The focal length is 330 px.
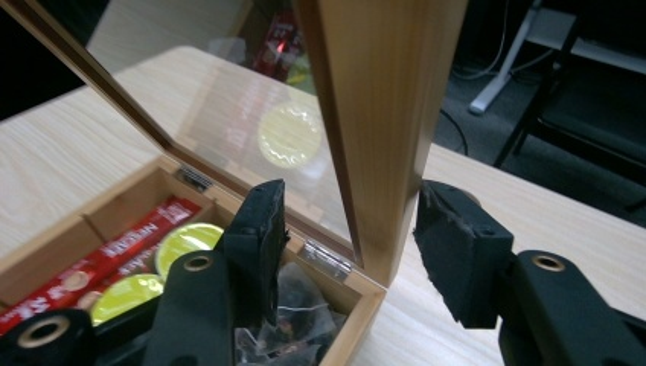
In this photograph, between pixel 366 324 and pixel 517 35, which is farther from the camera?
pixel 517 35

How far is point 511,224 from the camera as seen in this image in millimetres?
358

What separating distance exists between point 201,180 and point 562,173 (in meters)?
1.527

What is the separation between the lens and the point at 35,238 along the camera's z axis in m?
0.236

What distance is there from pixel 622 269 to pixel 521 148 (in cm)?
128.2

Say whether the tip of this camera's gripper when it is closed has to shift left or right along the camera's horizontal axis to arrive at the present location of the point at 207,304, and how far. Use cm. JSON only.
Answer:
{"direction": "left", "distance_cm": 2.8}

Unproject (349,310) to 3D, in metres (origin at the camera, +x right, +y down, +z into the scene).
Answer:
(0.020, 0.092, 0.238)

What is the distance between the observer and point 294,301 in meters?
0.214

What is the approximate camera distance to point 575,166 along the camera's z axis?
1376 mm

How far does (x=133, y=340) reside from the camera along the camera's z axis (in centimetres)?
6.1

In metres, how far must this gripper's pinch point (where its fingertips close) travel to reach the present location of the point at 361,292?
0.127

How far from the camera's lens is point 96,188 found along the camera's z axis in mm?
368

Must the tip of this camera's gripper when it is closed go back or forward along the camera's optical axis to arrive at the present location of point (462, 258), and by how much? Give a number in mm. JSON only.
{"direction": "back", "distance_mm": 40}

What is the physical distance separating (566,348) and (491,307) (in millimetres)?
27

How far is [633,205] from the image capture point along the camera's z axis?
1218 millimetres

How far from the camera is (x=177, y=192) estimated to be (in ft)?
0.986

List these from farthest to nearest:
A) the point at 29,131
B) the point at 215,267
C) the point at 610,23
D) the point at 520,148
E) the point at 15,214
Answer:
the point at 520,148
the point at 610,23
the point at 29,131
the point at 15,214
the point at 215,267

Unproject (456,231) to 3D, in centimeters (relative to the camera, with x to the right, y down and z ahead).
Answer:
(3.0, 1.1, 7.5)

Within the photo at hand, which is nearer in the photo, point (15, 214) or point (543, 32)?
point (15, 214)

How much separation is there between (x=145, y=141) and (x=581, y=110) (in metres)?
1.061

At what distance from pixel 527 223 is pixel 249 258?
377 mm

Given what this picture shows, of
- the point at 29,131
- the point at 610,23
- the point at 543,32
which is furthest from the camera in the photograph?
the point at 543,32

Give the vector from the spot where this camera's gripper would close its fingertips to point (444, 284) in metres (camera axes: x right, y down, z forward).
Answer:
(0.021, 0.018, -0.032)

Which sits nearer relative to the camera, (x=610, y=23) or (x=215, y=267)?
(x=215, y=267)

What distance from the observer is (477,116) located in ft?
5.228

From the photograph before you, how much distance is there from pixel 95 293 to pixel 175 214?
0.262ft

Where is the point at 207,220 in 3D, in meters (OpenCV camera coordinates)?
(-0.092, 0.030, 0.266)
